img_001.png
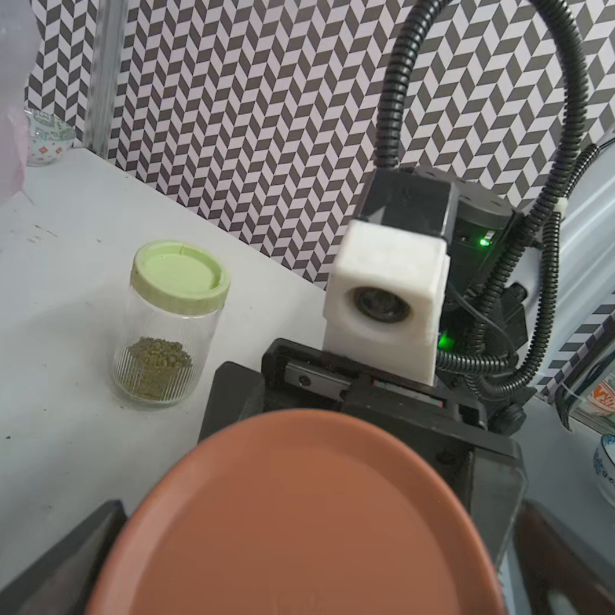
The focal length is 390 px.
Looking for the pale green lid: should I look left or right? left
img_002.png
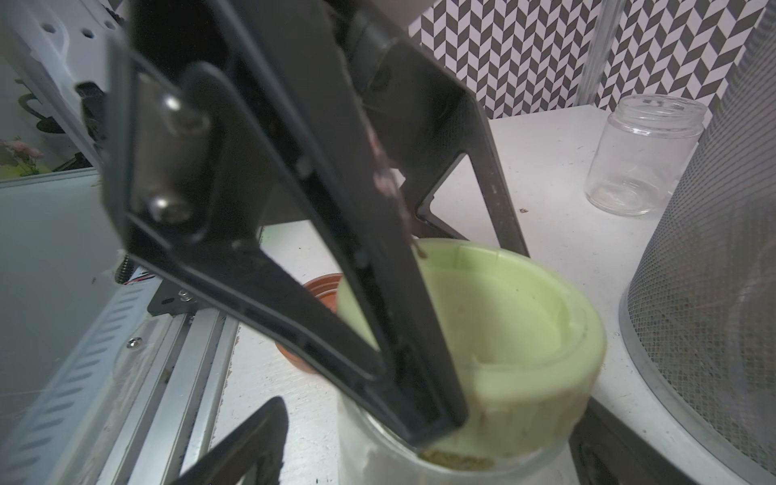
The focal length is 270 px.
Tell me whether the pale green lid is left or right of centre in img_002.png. right
